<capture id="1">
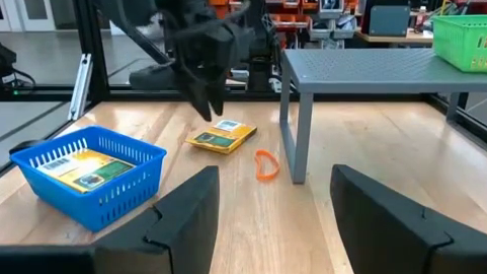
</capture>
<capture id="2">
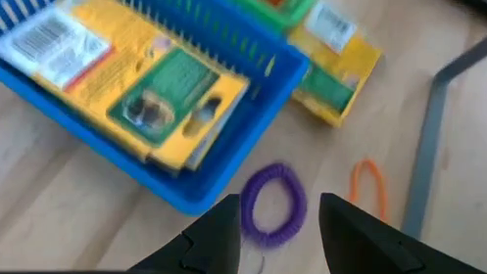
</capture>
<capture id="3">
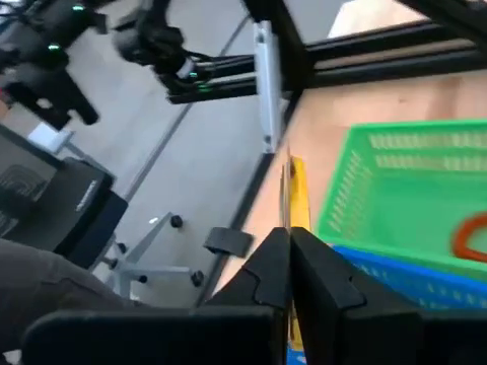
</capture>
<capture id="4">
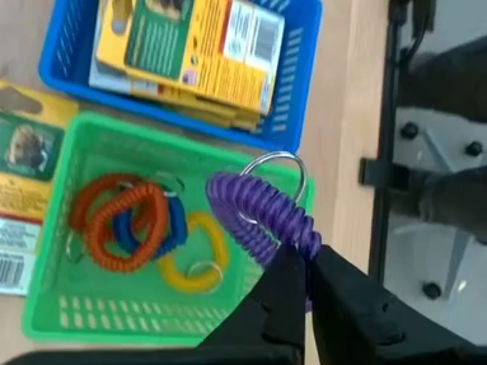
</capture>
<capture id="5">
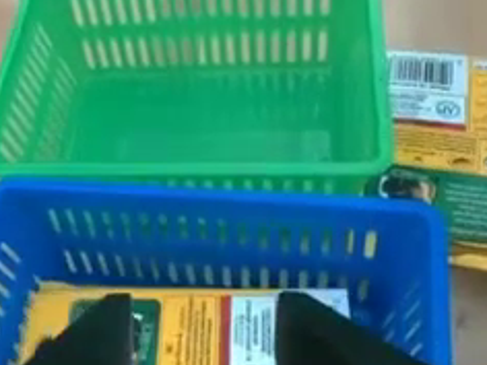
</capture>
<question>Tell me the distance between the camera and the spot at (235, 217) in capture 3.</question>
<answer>~14.7 inches</answer>
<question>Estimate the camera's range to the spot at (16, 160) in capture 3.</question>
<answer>~50.7 inches</answer>
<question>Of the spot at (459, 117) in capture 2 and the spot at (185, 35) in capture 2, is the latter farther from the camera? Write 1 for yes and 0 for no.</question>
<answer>0</answer>
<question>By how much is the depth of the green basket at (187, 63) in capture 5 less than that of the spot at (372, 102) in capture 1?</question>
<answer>15.1 inches</answer>
